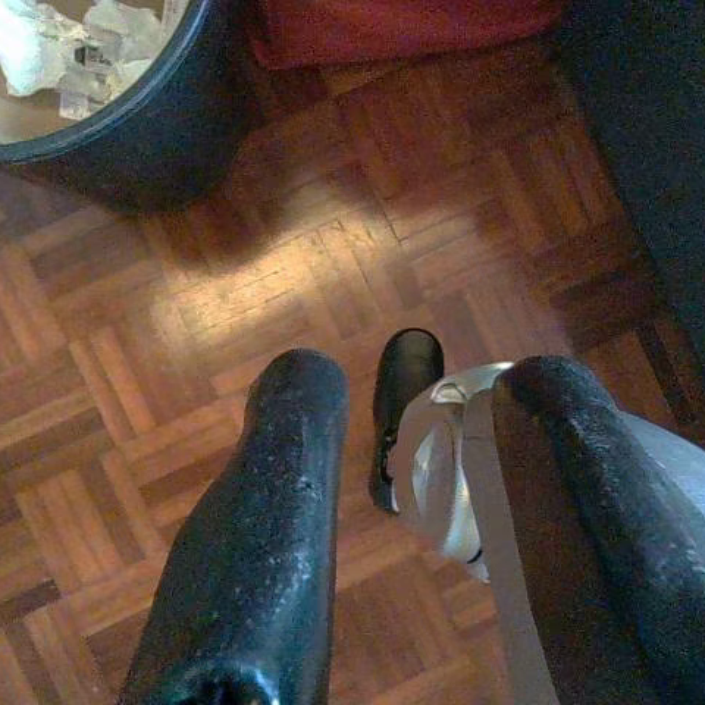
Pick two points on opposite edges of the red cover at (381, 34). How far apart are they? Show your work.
Real size ≈ 29.0 cm
Opposite edges: (250, 34), (530, 34)
Apparent size = 530 − 250 = 280 px
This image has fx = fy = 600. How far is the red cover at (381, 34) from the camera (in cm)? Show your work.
Depth = focal length × real size / apparent size = 600 × 29.0 / 280 = 62.1 cm
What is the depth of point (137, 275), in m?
0.636
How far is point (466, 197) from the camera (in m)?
0.643
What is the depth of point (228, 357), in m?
0.639
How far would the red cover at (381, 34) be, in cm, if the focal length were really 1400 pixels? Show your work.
Depth = focal length × real size / apparent size = 1400 × 29.0 / 280 = 145.0 cm
